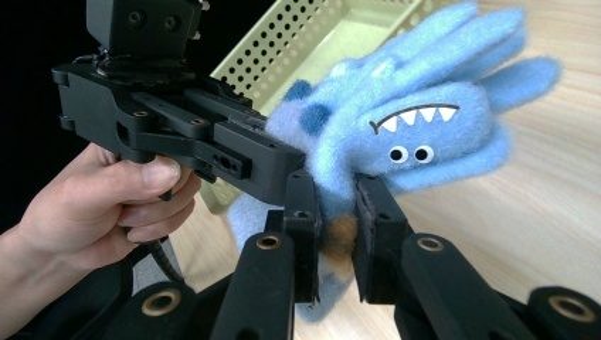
Looking at this photo, what's the depth of the fluffy light-blue plush glove located at (418,133)? Give it in meters. Digits only.
=> 0.082
Work out how far the point at (146,101) is from the camera's viewpoint. Give it in meters. Digits only.
=> 0.141
Camera-to-point at (512,95) range? Give it in meters. Digits only.
=> 0.081
What depth would a depth sensor at the camera report for the point at (489,218)? Give it in meters. Digits only.
=> 0.207
Which is further off, the point at (567,191) or the point at (440,157)?
=> point at (567,191)
Please estimate how far the fluffy light-blue plush glove located at (418,133) lies from the point at (146,101). Give it in meters. Digits only.
=> 0.120
What's the camera's distance to the point at (111,36)? Give it in meters. Digits only.
=> 0.152
